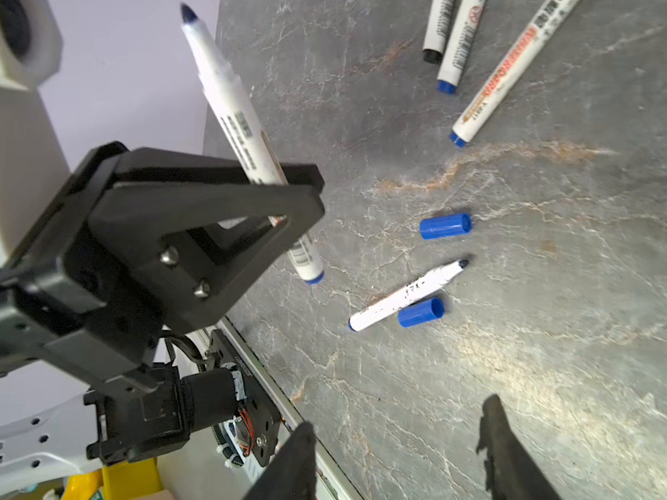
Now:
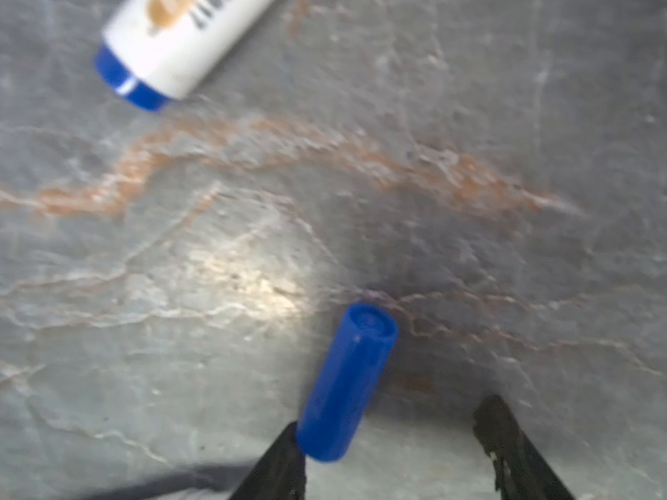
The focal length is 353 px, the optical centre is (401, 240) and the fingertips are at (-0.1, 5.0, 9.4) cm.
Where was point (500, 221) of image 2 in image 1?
[578, 163]
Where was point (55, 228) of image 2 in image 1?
[427, 194]
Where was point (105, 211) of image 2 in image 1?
[441, 185]
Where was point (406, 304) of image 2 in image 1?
[541, 207]
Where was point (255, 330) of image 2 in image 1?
[482, 225]
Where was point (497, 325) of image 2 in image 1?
[583, 212]
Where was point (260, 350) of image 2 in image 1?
[483, 234]
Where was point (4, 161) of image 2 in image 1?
[419, 175]
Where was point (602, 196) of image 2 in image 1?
[625, 143]
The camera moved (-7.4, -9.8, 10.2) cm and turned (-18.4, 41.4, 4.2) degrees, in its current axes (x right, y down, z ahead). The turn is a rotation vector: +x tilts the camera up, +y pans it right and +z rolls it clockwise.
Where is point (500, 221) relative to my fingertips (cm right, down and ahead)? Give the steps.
Match in image 1: (578, 163)
Lens distortion: small
With the camera's turn undone = (578, 163) rotated by (18.4, -41.4, -4.2) degrees = (300, 34)
Disparity in x = 300 - 500 = -200 px
Pixels from centre = 300 - 401 = -101 px
Depth = (focal length * move right - pixels from centre * move ahead) / disparity = (353 * (-7.4) - (-101) * 10.2) / (-200) = (-2612.2 - (-1030.2)) / (-200) = -1582 / (-200) = 7.9 cm
Right of the camera = (x - centre x) * depth / focal length = (500 - 401) * 7.9 / 353 = 2.2 cm
Down from the camera = (y - centre y) * depth / focal length = (221 - 240) * 7.9 / 353 = -0.4 cm
Offset = (right, down, depth) - fingertips = (2.2, -0.4, 7.9) - (-0.1, 5.0, 9.4) = (2.3, -5.4, -1.5) cm
Between the fingers? no
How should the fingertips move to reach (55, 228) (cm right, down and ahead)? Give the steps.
Match in image 1: (427, 194)
Lens distortion: small
With the camera's turn undone = (427, 194) rotated by (18.4, -41.4, -4.2) degrees = (103, 41)
Disparity in y = 41 - 228 = -187 px
Pixels from centre = 41 - 240 = -199 px
Depth = (focal length * move down - pixels from centre * move ahead) / disparity = (353 * (-9.8) - (-199) * 10.2) / (-187) = (-3459.4 - (-2029.8)) / (-187) = -1429.6 / (-187) = 7.6 cm
Right of the camera = (x - centre x) * depth / focal length = (55 - 401) * 7.6 / 353 = -7.4 cm
Down from the camera = (y - centre y) * depth / focal length = (228 - 240) * 7.6 / 353 = -0.3 cm
Offset = (right, down, depth) - fingertips = (-7.4, -0.3, 7.6) - (-0.1, 5.0, 9.4) = (-7.3, -5.3, -1.8) cm
Between the fingers? no
